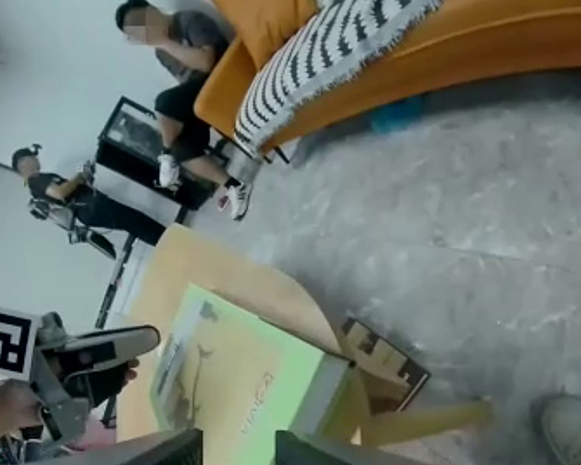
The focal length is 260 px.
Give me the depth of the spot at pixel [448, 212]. ~65.1 centimetres
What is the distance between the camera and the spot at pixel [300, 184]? ~125.8 centimetres
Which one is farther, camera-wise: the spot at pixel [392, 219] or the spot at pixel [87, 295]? the spot at pixel [87, 295]
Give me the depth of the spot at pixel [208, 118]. ~115.3 centimetres
